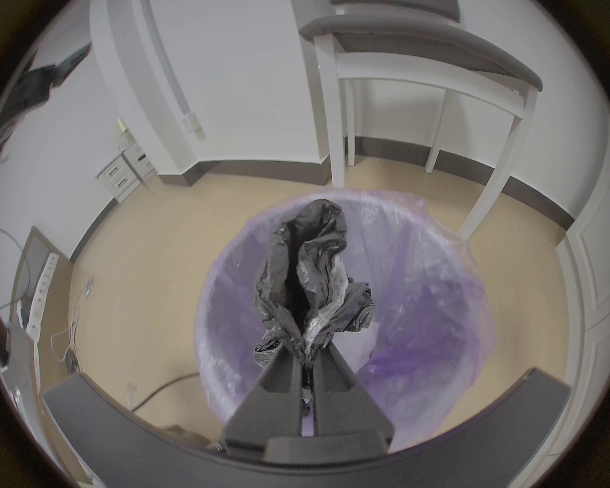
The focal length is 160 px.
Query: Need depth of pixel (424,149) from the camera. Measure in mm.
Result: The estimated depth of pixel (424,149) from the camera is 513 mm.
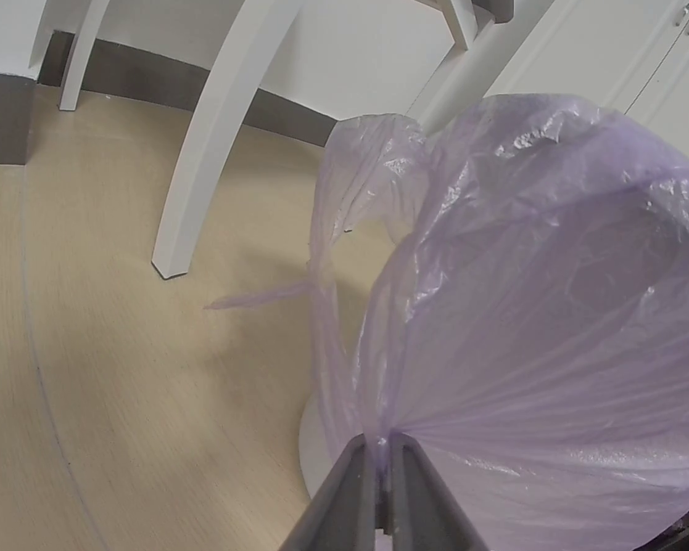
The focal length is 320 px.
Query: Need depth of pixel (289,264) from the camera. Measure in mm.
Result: The estimated depth of pixel (289,264) from the camera is 389 mm.
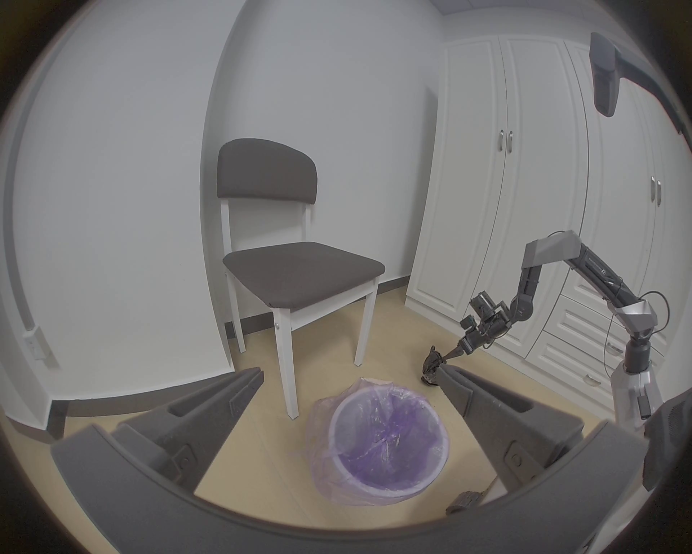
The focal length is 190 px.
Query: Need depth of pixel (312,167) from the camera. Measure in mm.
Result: The estimated depth of pixel (312,167) from the camera is 671 mm.
